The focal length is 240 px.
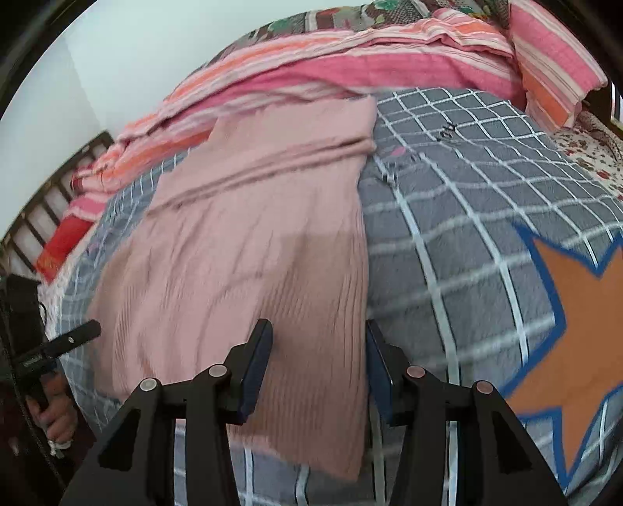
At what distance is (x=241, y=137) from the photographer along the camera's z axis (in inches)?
14.84

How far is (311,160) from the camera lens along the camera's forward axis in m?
0.243

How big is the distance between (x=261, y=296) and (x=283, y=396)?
60 mm

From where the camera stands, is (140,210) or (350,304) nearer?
(350,304)

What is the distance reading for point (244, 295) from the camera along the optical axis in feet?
0.476

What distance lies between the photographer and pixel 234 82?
37.6 centimetres

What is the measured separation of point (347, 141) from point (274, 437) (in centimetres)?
27.1

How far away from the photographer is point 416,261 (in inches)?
4.91

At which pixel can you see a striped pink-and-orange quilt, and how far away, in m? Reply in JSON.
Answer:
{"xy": [351, 62], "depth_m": 0.316}

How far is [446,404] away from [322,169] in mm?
221

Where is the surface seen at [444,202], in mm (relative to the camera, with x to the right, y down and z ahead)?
(89, -43, 147)

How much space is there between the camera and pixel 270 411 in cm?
10.0

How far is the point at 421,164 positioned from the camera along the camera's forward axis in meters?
0.192

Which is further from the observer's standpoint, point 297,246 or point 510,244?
point 297,246

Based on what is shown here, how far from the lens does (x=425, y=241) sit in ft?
0.429

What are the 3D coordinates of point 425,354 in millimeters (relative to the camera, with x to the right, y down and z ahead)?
(51, 42, 98)

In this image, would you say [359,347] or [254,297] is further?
[254,297]

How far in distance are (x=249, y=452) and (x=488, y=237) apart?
19.7 centimetres
